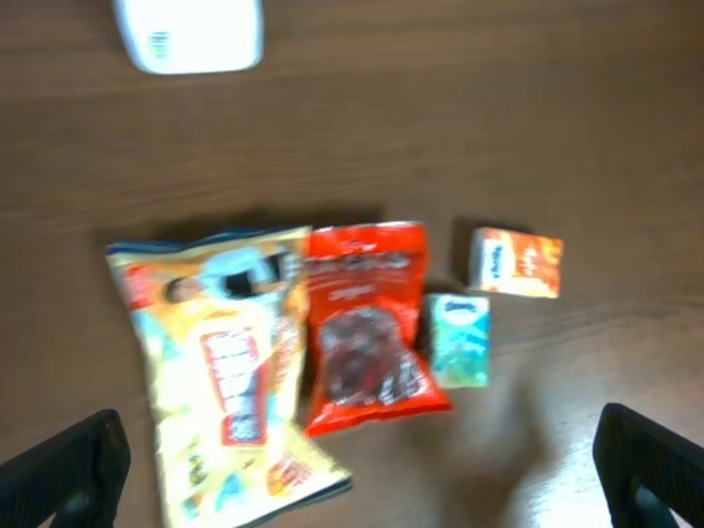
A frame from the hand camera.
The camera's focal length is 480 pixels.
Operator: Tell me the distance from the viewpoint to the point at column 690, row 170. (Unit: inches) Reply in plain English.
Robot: Seen from the camera, the point at column 690, row 170 lies at a depth of 18.9 in.
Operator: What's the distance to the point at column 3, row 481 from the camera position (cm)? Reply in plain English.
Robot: The distance between the lens and the point at column 3, row 481 is 6.6 cm.
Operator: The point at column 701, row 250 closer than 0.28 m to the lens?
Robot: No.
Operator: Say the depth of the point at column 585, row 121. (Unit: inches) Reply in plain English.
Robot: The distance between the lens and the point at column 585, row 121 is 18.1 in.
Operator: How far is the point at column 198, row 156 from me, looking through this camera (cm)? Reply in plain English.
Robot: The camera is separated from the point at column 198, row 156 by 38.0 cm.
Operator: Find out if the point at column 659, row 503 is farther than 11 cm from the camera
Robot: No.
